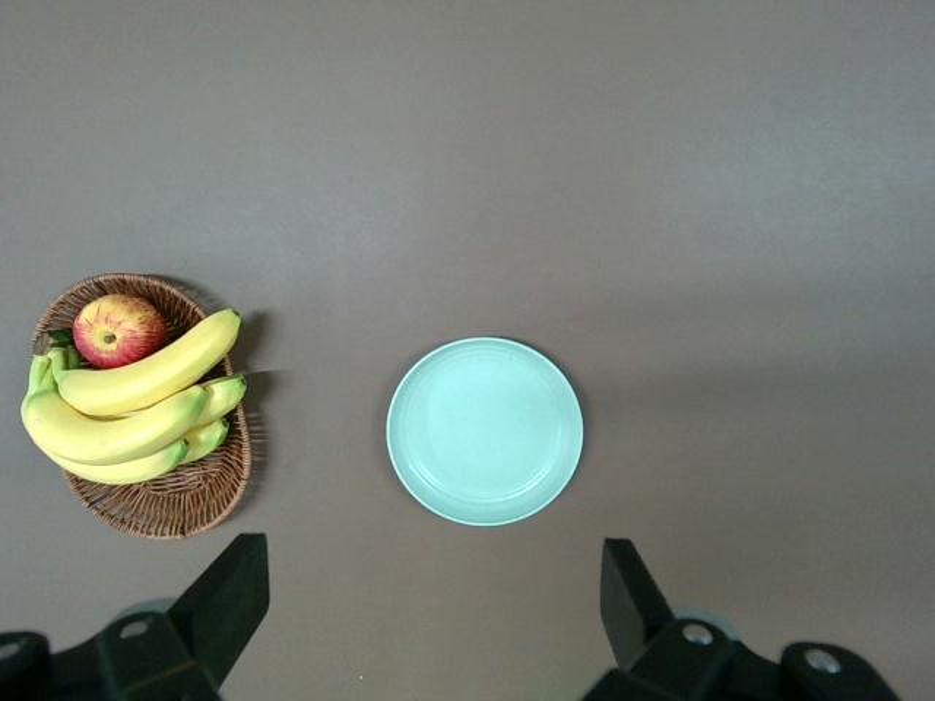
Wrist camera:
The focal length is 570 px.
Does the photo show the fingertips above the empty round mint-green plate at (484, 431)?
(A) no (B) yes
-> A
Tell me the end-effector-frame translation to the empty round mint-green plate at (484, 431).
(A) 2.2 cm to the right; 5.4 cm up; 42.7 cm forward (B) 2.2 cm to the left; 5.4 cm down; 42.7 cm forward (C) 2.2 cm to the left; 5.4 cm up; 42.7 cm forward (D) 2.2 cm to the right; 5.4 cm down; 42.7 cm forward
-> D
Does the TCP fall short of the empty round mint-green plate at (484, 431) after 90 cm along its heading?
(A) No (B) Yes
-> A
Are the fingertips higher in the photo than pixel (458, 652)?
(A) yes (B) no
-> A
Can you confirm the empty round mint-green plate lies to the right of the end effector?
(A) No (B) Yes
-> B
